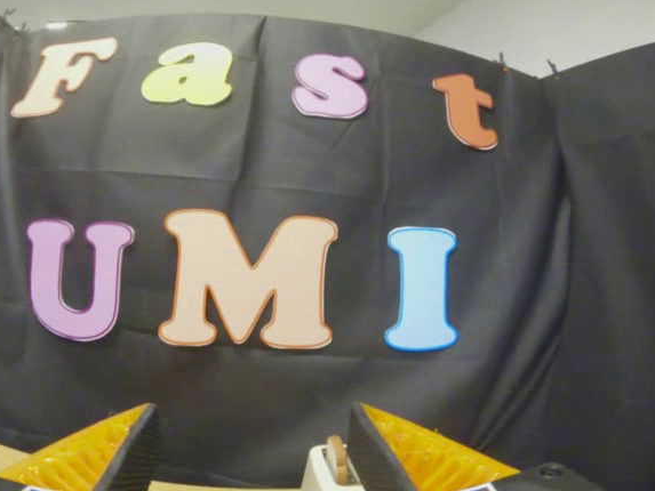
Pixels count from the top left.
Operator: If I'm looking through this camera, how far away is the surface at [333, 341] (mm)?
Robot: The surface at [333, 341] has a depth from the camera of 784mm.
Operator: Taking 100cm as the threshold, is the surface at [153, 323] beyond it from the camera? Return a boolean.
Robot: false
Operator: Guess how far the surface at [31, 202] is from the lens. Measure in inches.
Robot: The surface at [31, 202] has a depth from the camera of 26.0in.
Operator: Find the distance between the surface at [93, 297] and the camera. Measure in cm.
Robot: Measured from the camera, the surface at [93, 297] is 68.0cm away.
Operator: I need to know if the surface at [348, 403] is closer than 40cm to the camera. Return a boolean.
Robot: false
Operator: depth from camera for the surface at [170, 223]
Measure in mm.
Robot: The z-distance from the camera to the surface at [170, 223] is 750mm.
